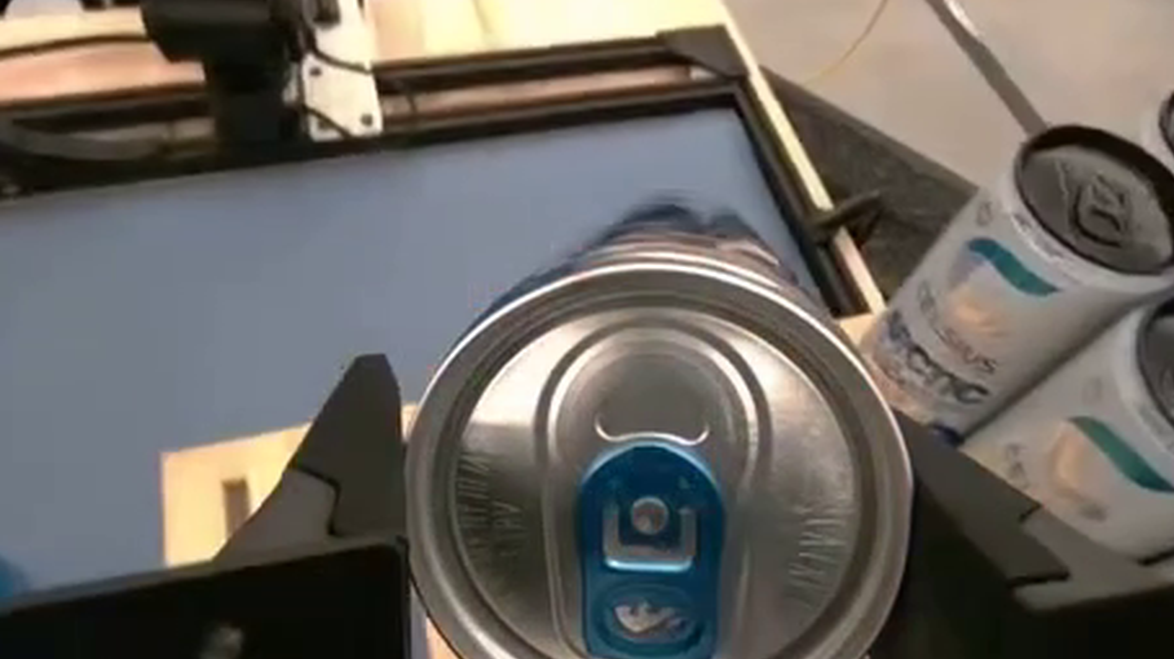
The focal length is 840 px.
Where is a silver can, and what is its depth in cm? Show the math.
Pixel: (663, 479)
Endpoints: (437, 627), (868, 376)
Size in pixels = √((868 - 437)² + (627 - 376)²) = 499 px
True size ≈ 5.2 cm
Distance = focal length × true size / size in pixels = 840 × 5.2 / 499 = 8.8 cm
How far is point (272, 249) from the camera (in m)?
0.551
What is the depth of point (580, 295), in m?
0.086
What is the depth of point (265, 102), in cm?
56.1
